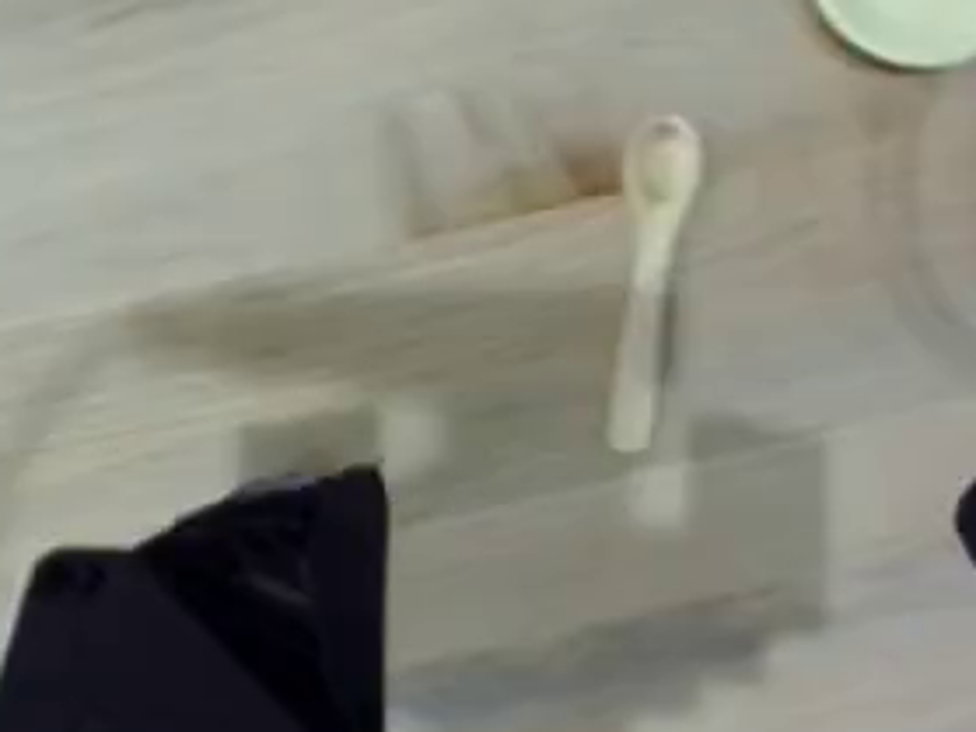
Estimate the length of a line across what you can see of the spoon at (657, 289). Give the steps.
True span ≈ 10.9 cm
Edge pixels: (648, 447), (667, 115)
Apparent span = √((667 − 648)² + (447 − 115)²) = 333 px
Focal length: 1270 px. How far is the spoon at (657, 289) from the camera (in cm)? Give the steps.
Depth = focal length × true span ÷ apparent span = 1270 × 10.9 ÷ 333 = 41.6 cm
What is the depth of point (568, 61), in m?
0.42
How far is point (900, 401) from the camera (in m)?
0.42
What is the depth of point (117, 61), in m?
0.41
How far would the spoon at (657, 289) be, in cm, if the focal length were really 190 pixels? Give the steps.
Depth = focal length × true span ÷ apparent span = 190 × 10.9 ÷ 333 = 6.2 cm
